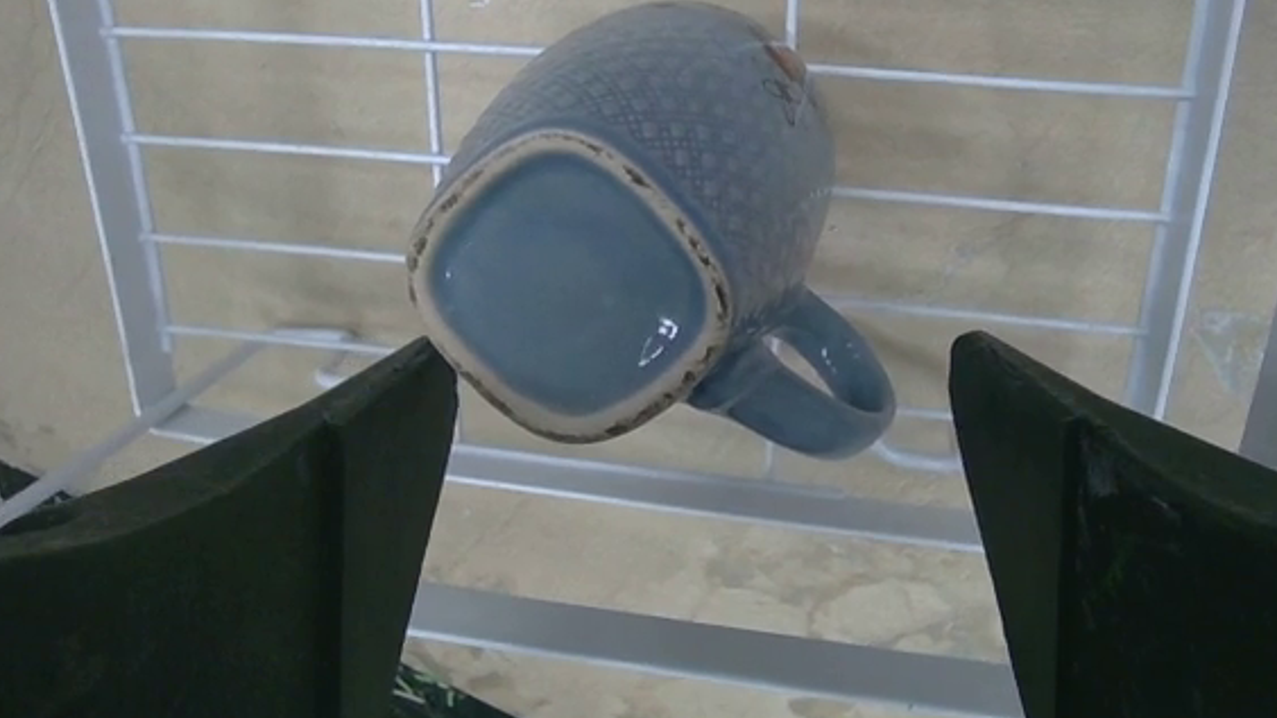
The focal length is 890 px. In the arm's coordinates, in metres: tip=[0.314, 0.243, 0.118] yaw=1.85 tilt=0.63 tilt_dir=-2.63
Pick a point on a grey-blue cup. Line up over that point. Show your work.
Grey-blue cup: pixel (626, 211)
Spot straight below the gripper: (766, 205)
Error right in the picture ≈ -0.004 m
Error up in the picture ≈ 0.031 m
Picture right, in the arm's axes = (cos(yaw), sin(yaw)) = (cos(1.85), sin(1.85)) = (-0.276, 0.961)
Picture up, in the arm's axes = (-sin(yaw), cos(yaw)) = (-0.961, -0.276)
Move = error right × picture right + error up × picture up = -0.004 × (-0.276, 0.961) + 0.031 × (-0.961, -0.276) = (-0.029, -0.012) m
Target = tip + move = (0.314, 0.243) + (-0.029, -0.012) = (0.285, 0.231) m
Distance to move = √((-0.029)² + (-0.012)²) = 0.031 m
Lined up already (within 0.02 m)? 0.031 ≥ 0.02, so no
